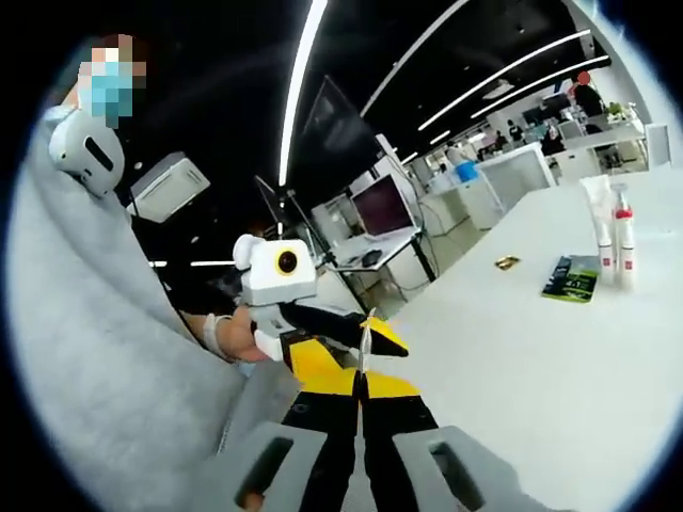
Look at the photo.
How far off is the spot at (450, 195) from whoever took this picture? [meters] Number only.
3.50

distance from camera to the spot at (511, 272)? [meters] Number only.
0.46

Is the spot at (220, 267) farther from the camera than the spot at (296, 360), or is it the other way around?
spot at (220, 267)

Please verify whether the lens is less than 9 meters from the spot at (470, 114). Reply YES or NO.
YES

